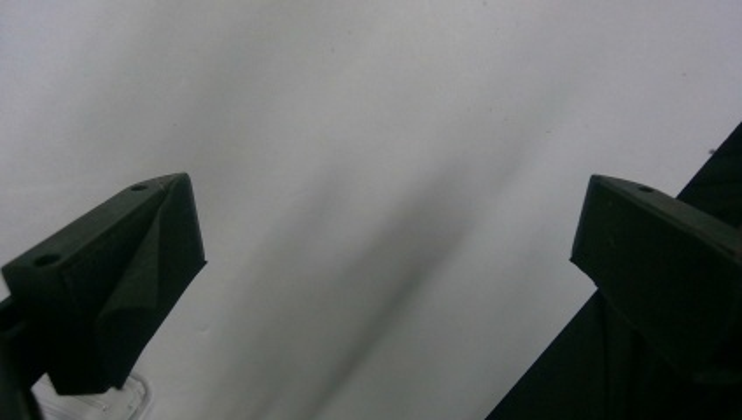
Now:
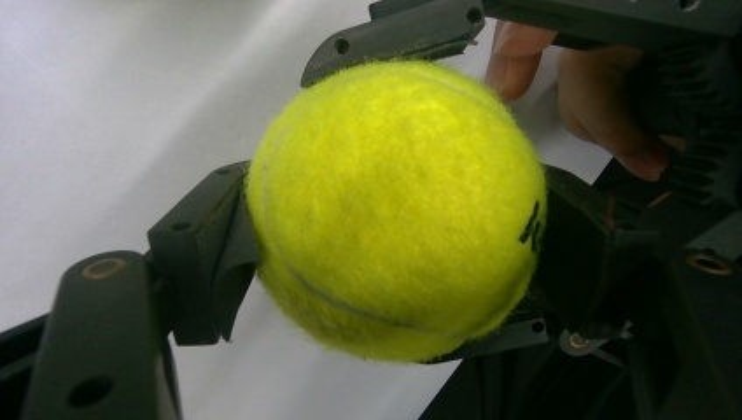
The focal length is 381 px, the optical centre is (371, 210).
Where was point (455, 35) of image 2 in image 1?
moved
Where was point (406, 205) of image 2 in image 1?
out of view
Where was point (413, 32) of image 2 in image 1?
moved
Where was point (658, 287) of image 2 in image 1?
on the gripper
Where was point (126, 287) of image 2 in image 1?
on the gripper
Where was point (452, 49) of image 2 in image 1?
moved
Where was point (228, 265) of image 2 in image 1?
on the gripper
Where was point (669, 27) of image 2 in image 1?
moved
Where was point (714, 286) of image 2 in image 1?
on the gripper
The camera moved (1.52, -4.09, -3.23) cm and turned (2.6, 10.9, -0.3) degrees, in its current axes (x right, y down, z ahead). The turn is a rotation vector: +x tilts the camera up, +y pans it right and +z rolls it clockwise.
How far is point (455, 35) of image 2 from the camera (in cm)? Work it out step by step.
Same point in image 1: it moved, so can't triangulate
Depth ≈ 8.4 cm
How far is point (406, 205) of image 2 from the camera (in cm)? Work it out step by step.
Same point in image 1: out of view, so can't triangulate
Depth ≈ 6.3 cm
